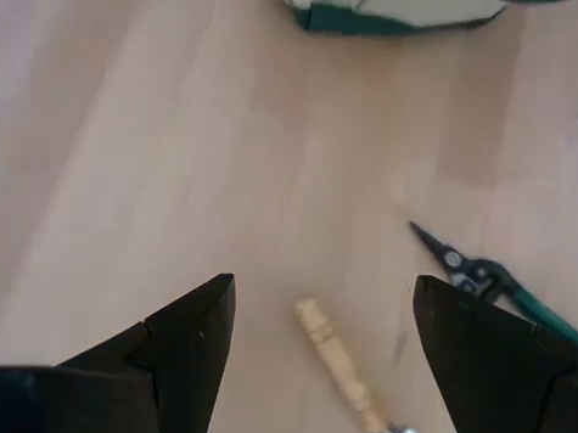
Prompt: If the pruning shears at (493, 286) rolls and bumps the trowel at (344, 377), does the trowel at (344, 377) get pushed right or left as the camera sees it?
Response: left

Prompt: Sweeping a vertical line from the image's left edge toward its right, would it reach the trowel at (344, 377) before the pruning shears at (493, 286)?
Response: yes

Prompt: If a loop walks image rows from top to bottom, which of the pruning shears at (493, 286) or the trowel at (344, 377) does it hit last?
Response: the trowel

